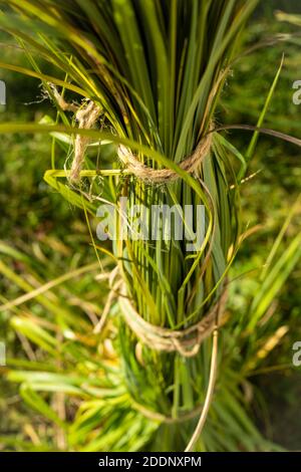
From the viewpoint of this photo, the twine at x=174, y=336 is six hundred thirty-two millimetres away.
